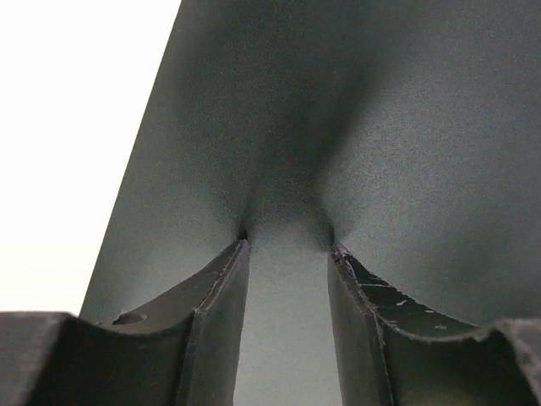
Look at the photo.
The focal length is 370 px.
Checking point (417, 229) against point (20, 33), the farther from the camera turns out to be point (417, 229).
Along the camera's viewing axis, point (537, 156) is 136 millimeters out.
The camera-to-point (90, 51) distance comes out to 118 millimeters.
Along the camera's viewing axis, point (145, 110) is 127 millimeters out.
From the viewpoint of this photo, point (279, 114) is 128 millimeters away.
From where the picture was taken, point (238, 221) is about 147 millimeters away.
